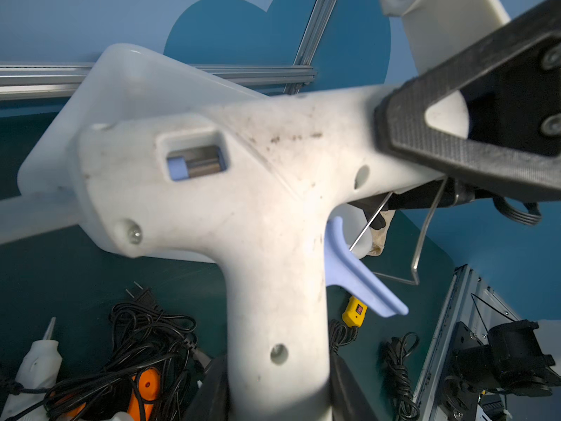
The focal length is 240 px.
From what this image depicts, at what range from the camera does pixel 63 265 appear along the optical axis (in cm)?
28.1

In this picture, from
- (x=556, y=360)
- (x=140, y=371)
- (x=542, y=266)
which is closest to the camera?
(x=140, y=371)

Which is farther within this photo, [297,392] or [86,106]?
[86,106]

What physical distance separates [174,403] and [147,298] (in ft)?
0.365

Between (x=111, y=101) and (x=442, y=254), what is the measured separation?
0.741 metres

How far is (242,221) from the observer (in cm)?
6.9

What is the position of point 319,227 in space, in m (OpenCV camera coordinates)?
(0.013, 0.006, 0.076)

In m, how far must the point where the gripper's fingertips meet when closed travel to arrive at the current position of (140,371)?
0.200

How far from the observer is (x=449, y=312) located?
495mm

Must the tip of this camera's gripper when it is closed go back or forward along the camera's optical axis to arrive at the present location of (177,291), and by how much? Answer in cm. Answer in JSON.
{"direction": "forward", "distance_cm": 22.0}

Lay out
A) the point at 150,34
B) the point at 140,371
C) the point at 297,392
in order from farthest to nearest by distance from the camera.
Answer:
the point at 150,34 → the point at 140,371 → the point at 297,392

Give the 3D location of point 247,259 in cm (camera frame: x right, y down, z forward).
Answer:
(-1.0, 1.4, 7.0)

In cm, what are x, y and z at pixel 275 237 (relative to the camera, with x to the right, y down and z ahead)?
(-0.1, 0.8, 7.0)

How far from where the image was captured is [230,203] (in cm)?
6.7

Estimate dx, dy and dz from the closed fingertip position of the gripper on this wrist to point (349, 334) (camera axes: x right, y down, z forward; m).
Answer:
(0.108, 0.130, 0.273)

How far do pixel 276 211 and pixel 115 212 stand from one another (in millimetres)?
42

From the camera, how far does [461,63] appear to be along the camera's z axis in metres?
0.077

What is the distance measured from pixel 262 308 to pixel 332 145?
5.1 cm

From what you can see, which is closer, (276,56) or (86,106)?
(86,106)

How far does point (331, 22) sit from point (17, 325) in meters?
0.822

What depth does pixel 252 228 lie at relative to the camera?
69 mm

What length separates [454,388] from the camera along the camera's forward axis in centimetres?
37.1

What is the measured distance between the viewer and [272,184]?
0.226 ft

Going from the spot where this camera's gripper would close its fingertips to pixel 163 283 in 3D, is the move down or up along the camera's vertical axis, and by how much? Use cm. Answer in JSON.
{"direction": "down", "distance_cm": 3.4}

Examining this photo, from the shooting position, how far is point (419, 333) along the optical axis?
1.410ft

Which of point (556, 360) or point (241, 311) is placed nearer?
point (241, 311)

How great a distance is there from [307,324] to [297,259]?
0.019 m
